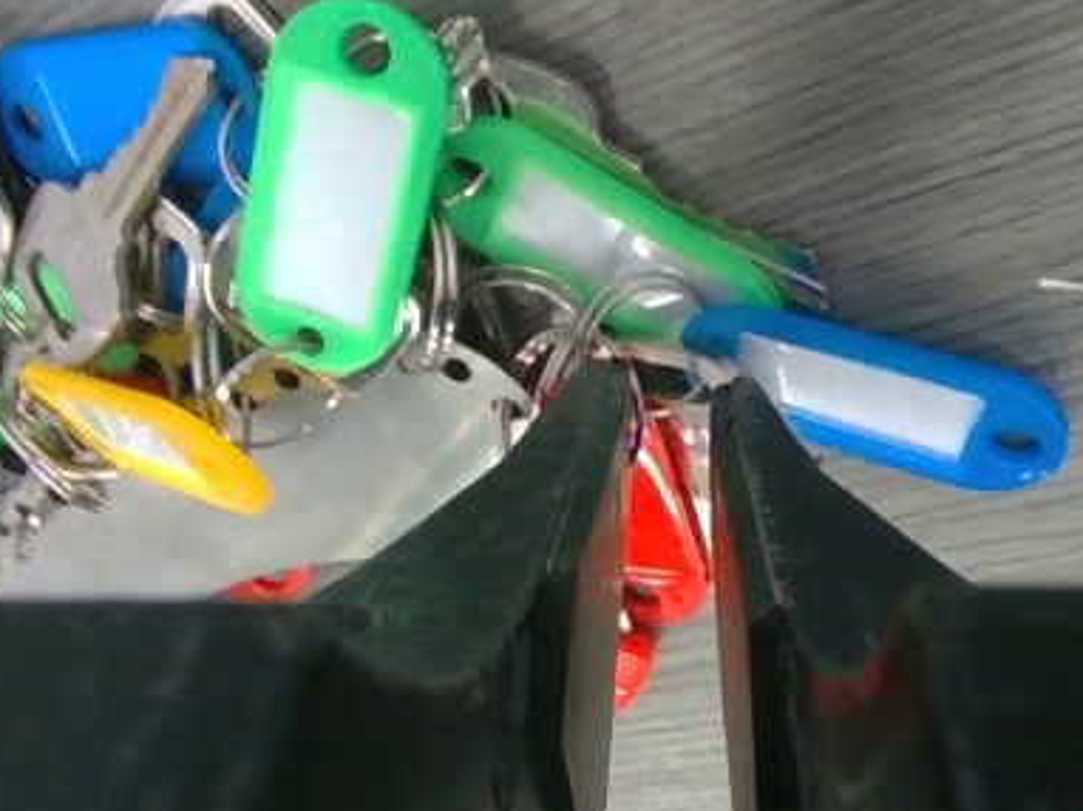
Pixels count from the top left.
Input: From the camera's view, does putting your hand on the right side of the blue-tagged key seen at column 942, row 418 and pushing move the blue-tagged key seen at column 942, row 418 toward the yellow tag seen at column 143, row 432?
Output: yes
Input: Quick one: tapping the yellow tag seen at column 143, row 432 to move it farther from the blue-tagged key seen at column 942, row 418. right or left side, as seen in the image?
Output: right
